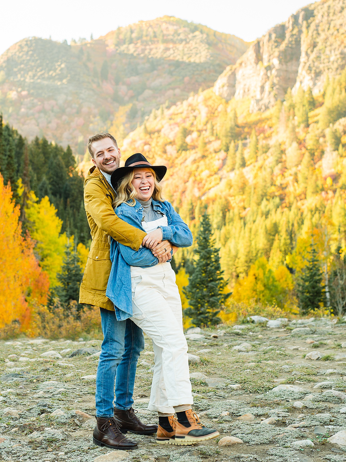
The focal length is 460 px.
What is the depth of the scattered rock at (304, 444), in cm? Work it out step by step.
Endpoints: (291, 444), (314, 443)
Real span ≈ 17.7 cm
Apparent span = √((314 − 291)² + (444 − 443)²) = 23 px
Distance from the camera = focal length × real span / apparent span = 460 × 17.7 / 23 = 354.0 cm
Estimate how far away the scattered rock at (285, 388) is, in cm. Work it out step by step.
Endpoints: (272, 389), (303, 390)
Real span ≈ 35.5 cm
Apparent span = √((303 − 272)² + (390 − 389)²) = 31 px
Distance from the camera = focal length × real span / apparent span = 460 × 35.5 / 31 = 526.8 cm
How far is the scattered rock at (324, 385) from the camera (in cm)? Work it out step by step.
Endpoints: (314, 385), (335, 385)
Real span ≈ 23.4 cm
Apparent span = 335 − 314 = 21 px
Distance from the camera = focal length × real span / apparent span = 460 × 23.4 / 21 = 512.6 cm
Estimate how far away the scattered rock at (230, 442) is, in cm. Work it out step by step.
Endpoints: (217, 444), (242, 440)
Real span ≈ 20.4 cm
Apparent span = √((242 − 217)² + (444 − 440)²) = 25 px
Distance from the camera = focal length × real span / apparent span = 460 × 20.4 / 25 = 375.4 cm
